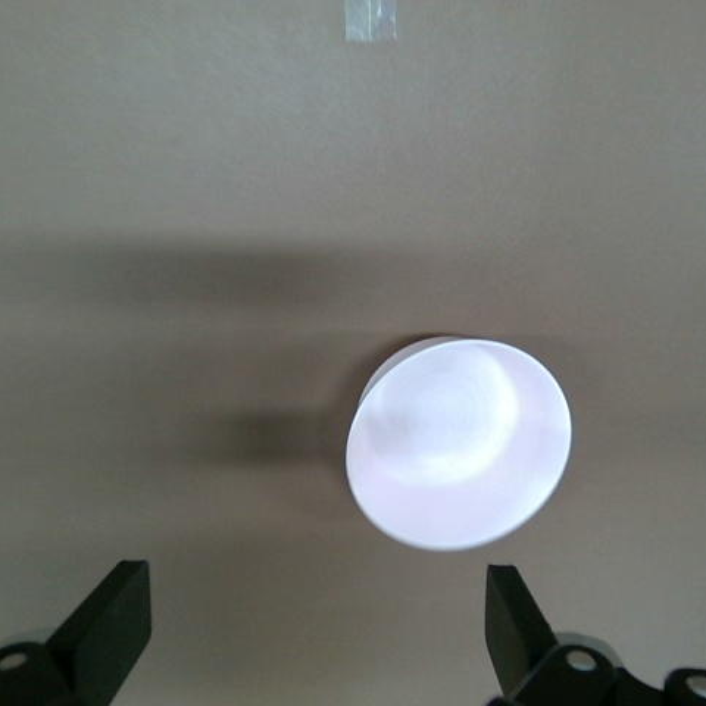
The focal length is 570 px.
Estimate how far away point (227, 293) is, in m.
0.292
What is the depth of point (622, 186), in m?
0.301
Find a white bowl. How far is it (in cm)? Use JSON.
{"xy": [458, 452], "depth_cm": 34.0}
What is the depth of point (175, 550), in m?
0.338
